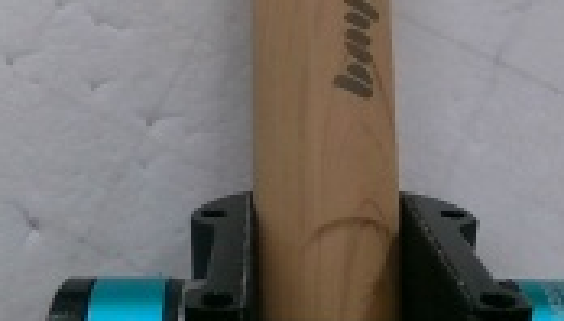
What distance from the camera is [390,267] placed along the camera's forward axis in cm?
8.5

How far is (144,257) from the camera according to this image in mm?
109

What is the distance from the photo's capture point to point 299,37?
0.293ft

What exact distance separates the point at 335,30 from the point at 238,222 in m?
0.027

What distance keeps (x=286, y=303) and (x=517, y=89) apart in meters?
0.062

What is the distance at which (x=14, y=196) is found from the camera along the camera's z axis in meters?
0.110

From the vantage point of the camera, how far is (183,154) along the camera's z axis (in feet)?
0.374

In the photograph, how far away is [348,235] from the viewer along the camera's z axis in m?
0.083

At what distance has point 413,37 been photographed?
4.82 inches

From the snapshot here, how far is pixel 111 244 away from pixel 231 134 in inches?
1.03

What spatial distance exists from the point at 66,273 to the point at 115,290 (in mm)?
37

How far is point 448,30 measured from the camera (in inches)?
4.85

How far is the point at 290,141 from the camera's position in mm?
86

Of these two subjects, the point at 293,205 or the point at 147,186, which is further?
the point at 147,186

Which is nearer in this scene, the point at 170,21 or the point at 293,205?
the point at 293,205

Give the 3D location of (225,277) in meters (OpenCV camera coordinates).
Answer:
(-0.006, 0.012, 0.074)

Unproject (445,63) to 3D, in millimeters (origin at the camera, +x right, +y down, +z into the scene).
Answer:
(28, -16, 121)

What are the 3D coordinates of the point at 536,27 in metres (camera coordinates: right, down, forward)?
(0.044, -0.023, 0.124)

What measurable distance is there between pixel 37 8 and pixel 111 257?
0.045 meters

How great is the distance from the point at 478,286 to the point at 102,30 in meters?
0.078
